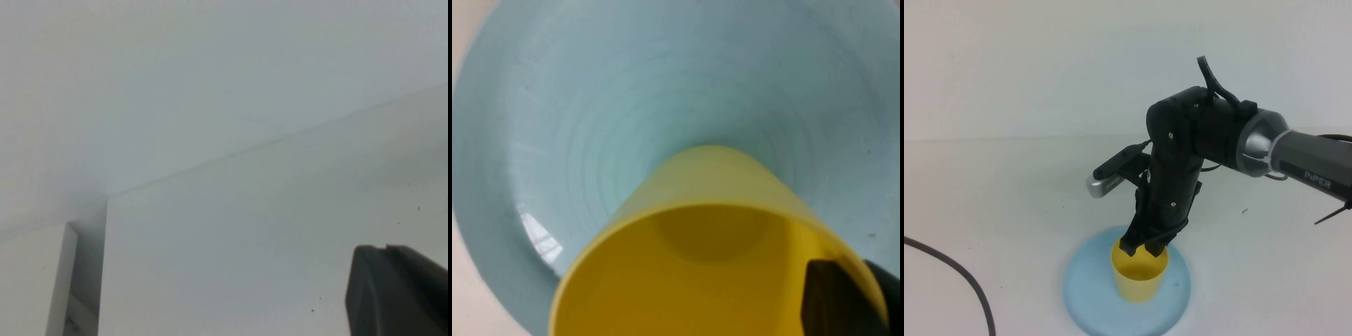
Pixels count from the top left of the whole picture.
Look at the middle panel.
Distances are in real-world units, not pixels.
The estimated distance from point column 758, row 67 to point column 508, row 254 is 133 millimetres.
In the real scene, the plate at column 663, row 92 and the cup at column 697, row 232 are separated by 63 millimetres, point to point.
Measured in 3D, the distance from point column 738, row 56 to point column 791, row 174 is 50 millimetres.
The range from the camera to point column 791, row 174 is 168 millimetres.
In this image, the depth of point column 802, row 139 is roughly 163 millimetres.
